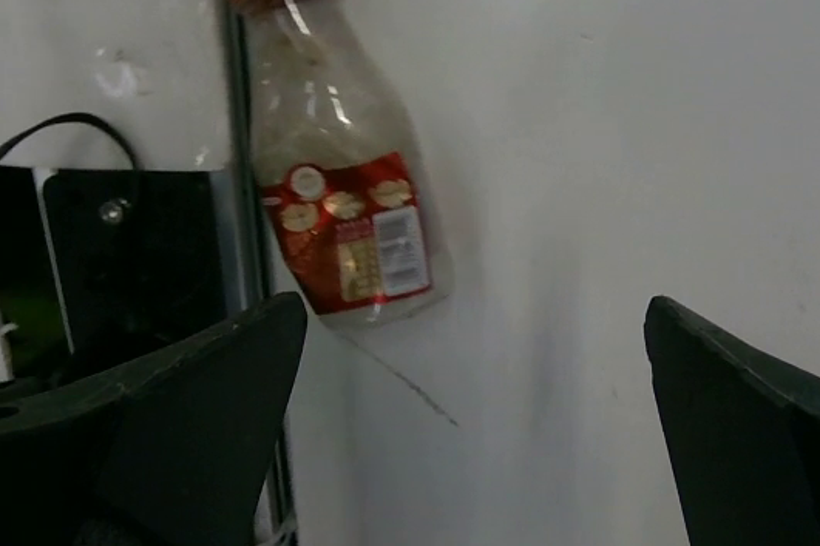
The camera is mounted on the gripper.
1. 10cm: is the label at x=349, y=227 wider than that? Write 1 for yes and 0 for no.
0
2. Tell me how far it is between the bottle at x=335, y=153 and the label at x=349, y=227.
Roughly 2.8cm.
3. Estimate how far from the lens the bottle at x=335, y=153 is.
It's 22.4cm away.
